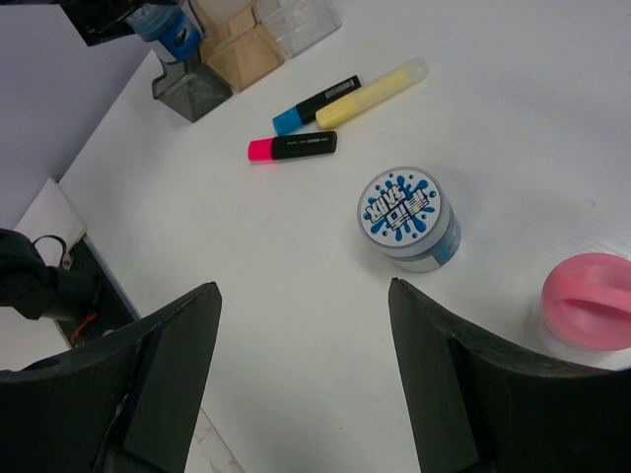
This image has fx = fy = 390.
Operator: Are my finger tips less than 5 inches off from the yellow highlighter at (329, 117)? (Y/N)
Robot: N
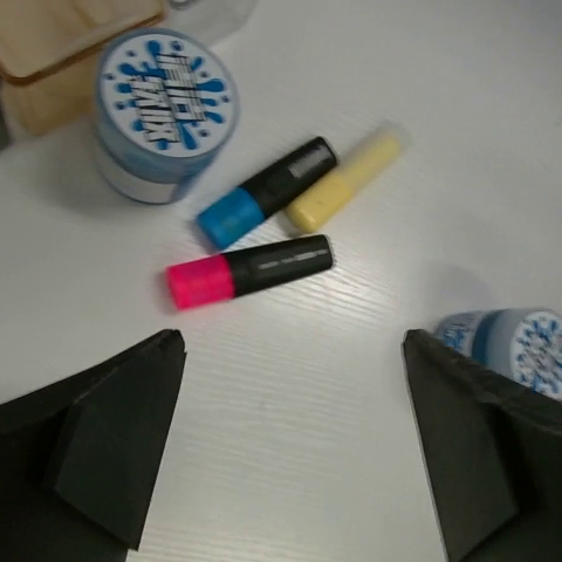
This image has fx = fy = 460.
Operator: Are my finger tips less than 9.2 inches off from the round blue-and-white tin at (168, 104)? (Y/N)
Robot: Y
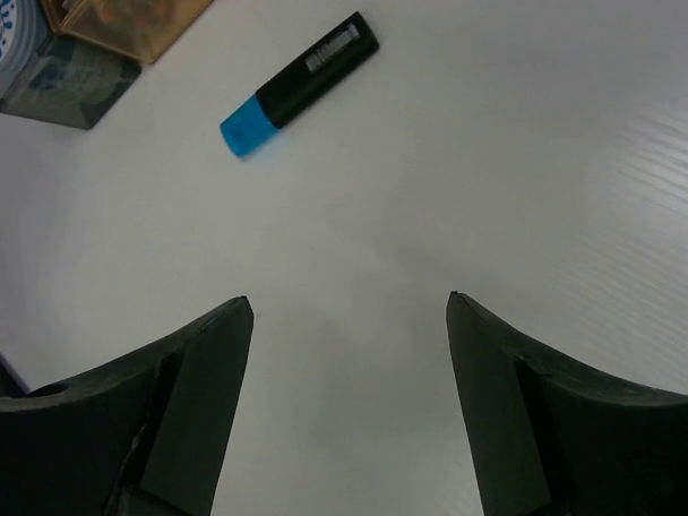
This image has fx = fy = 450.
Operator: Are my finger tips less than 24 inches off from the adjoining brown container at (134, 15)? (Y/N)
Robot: Y
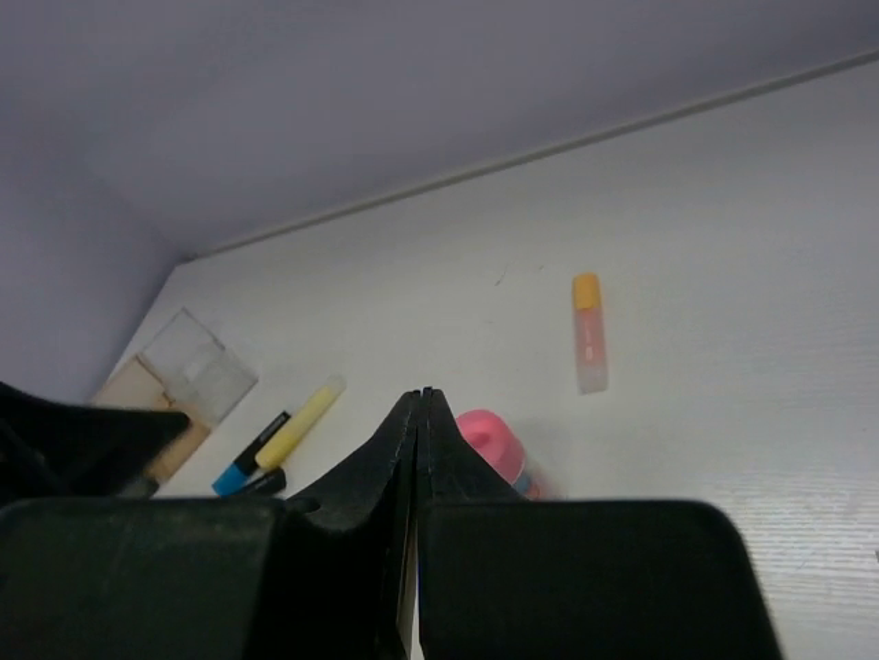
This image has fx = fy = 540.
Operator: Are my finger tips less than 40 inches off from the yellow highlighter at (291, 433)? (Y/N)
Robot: Y
